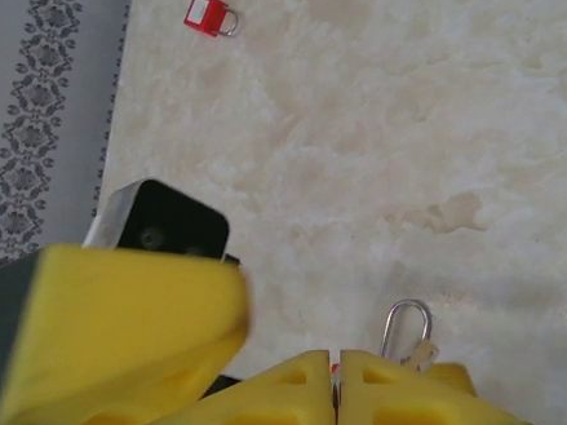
- the point at (220, 199) distance to camera (centimetres): 51.8
- the point at (315, 145) distance to camera (centimetres): 43.6
- the point at (490, 358) distance to camera (centimetres): 30.7
- the point at (504, 172) distance to camera (centimetres): 31.5
- the point at (319, 13) distance to camera (centimetres): 45.7
- the point at (451, 132) distance to camera (centimetres): 34.6
- Euclidean the point at (220, 199)–the point at (184, 423) (centimetres): 45.3
